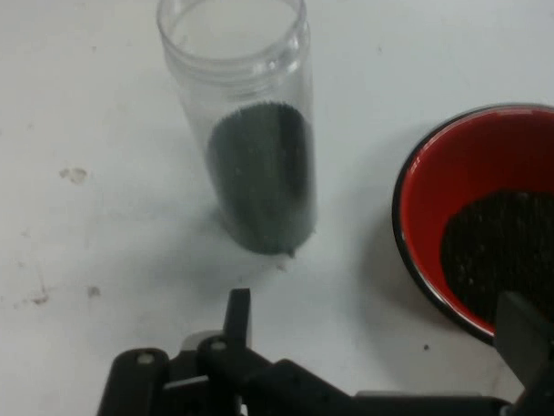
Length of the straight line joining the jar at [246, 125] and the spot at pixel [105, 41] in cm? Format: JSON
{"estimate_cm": 28.0}
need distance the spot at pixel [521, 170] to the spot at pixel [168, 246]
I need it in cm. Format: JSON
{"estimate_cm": 23.6}
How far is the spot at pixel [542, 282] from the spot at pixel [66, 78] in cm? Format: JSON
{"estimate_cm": 38.3}
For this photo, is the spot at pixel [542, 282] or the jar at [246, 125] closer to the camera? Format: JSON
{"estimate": "jar at [246, 125]"}
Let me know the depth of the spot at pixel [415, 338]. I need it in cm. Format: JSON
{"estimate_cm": 33.5}
